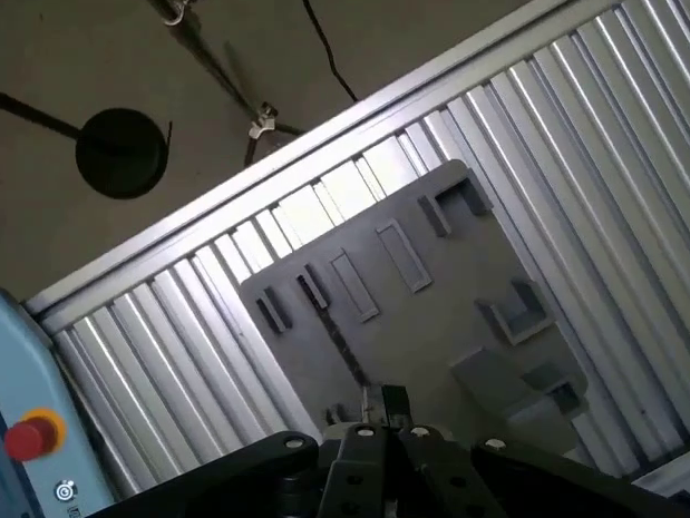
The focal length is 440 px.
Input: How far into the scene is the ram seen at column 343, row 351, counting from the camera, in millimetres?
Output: 350 millimetres
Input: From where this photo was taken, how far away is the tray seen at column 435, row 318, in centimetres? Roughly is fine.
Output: 35 centimetres
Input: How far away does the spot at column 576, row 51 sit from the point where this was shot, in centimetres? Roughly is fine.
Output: 35 centimetres
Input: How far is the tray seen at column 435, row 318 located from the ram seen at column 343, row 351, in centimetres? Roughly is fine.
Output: 8 centimetres
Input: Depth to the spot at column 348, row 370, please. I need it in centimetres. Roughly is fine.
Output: 35 centimetres
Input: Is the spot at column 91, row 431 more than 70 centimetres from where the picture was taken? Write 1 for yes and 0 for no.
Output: 0
